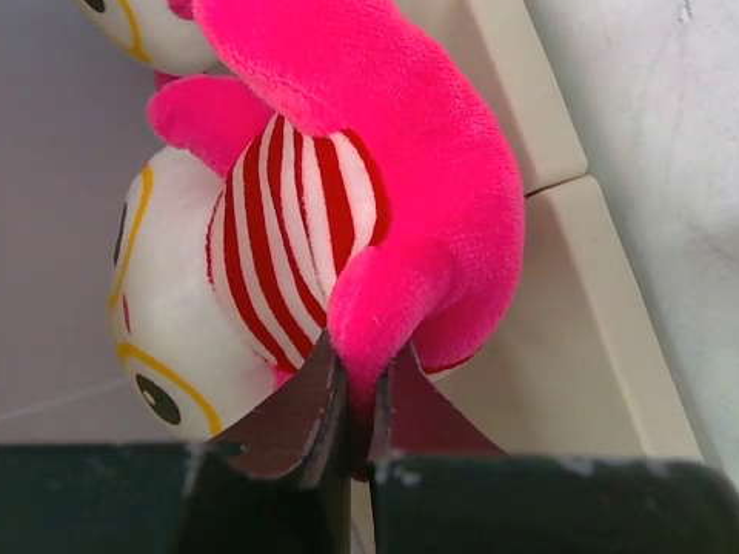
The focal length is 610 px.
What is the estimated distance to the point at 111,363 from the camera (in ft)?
1.128

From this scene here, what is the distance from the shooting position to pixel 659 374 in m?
0.182

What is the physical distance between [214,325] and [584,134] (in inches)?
5.10

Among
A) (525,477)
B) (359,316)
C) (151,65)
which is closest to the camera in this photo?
(525,477)

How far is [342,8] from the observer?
124mm

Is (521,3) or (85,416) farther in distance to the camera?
(85,416)

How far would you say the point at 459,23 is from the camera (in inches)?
7.22

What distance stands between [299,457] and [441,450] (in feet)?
0.057

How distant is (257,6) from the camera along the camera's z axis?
122 millimetres

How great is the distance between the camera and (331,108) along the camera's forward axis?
0.419ft

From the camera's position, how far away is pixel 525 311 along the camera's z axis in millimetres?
200

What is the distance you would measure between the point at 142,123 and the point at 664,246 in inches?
12.36

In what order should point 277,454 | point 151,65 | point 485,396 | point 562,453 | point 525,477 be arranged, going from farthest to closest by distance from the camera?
point 151,65 > point 485,396 > point 562,453 > point 277,454 > point 525,477

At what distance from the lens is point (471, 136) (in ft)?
0.428

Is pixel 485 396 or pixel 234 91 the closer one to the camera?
pixel 234 91

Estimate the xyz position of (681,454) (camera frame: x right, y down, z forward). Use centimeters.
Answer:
(9.5, 5.4, 18.0)

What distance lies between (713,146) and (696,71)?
0.021 meters

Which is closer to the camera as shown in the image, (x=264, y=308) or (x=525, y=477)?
(x=525, y=477)

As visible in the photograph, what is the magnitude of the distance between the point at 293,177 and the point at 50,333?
25.1cm

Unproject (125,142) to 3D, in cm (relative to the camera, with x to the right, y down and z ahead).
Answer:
(-14.7, -8.2, 37.0)

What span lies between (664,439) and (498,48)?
128 millimetres

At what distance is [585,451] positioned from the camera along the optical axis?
19.6 cm

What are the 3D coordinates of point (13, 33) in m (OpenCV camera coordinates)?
(-0.207, -0.142, 0.355)
